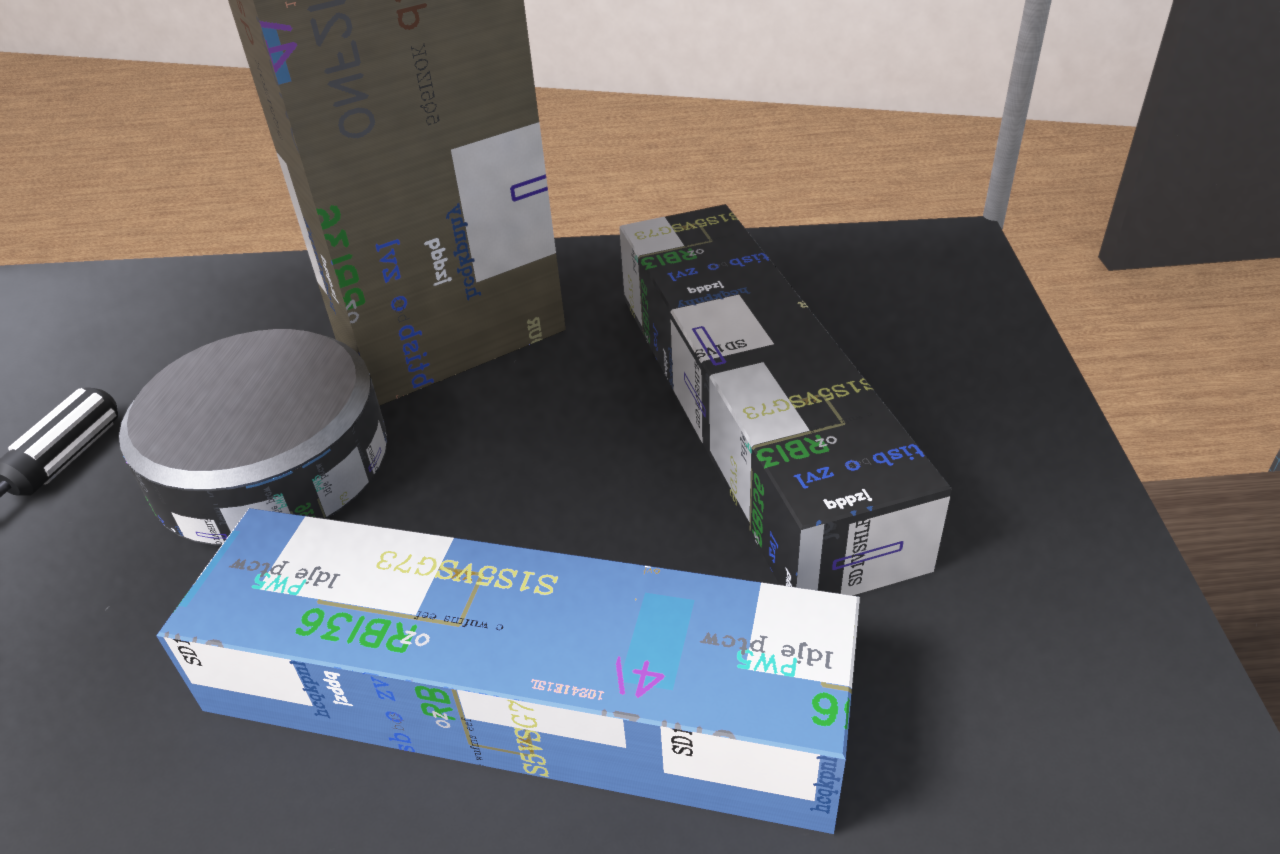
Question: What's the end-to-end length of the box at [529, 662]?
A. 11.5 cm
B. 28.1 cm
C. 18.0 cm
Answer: C

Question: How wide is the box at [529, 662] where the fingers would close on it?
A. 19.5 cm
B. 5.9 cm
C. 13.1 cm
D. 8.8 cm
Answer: B

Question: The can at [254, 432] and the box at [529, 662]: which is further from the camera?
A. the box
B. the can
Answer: B

